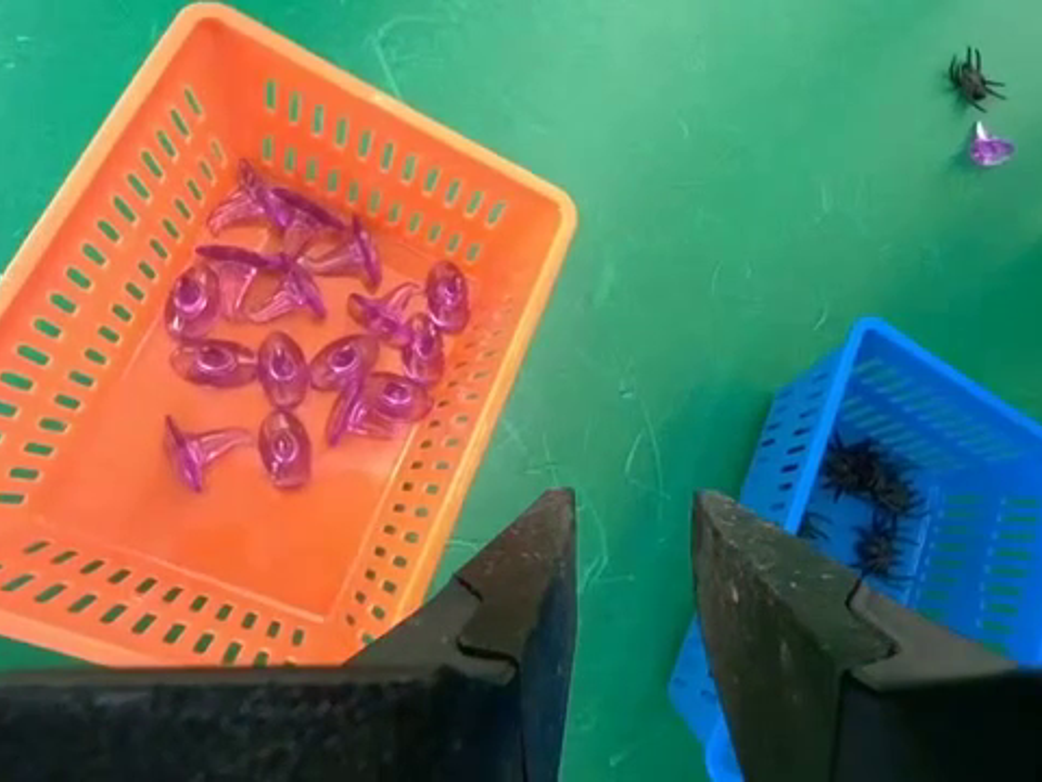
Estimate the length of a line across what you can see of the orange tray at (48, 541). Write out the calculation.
Actual span ≈ 11.3 cm
Opposite edges: (2, 275), (451, 521)
Span in the image = √((451 - 2)² + (521 - 275)²) = 512 px
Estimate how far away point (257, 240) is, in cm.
22.3
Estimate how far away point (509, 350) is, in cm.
19.1
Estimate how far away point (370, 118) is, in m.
0.192
